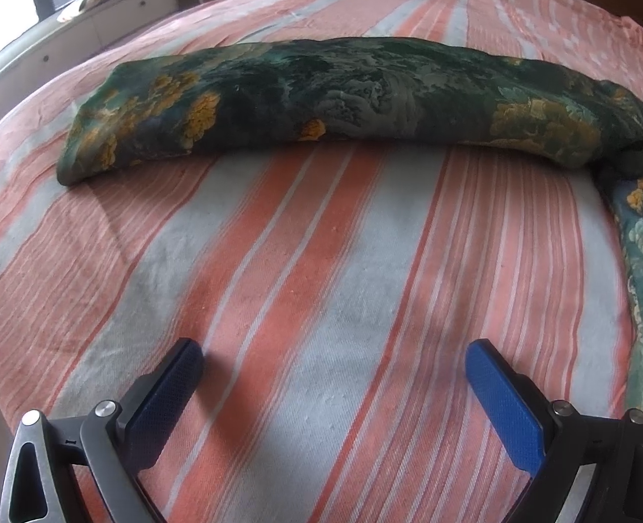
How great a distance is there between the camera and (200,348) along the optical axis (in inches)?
4.09

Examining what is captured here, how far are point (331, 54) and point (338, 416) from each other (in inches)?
7.52

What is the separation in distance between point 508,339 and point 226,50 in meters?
0.265

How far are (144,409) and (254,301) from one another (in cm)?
5.9

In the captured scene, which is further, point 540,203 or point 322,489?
point 540,203

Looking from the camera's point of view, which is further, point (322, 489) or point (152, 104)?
point (152, 104)

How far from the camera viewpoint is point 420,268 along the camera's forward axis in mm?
122

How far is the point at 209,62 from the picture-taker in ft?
0.594

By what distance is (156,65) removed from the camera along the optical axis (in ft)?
0.609

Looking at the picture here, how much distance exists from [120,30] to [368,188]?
1733mm

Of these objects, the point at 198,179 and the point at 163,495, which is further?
the point at 198,179

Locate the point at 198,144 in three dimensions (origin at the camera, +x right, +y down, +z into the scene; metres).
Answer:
(-0.060, -0.056, 0.136)

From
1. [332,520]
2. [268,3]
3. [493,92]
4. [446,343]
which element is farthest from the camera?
[268,3]

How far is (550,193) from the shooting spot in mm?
143

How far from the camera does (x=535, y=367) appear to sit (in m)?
0.096

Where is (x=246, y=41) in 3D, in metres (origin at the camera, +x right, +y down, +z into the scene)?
(-0.077, -0.216, 0.247)

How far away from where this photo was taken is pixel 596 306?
0.106m

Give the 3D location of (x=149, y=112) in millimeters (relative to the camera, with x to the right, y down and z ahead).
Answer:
(-91, -77, 133)

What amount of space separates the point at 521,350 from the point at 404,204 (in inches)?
3.25

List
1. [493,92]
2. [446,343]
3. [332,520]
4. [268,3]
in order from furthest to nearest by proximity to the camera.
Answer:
1. [268,3]
2. [493,92]
3. [446,343]
4. [332,520]

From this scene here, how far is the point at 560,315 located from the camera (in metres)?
0.106

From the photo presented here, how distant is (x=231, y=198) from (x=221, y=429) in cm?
10.1

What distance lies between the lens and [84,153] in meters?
0.132
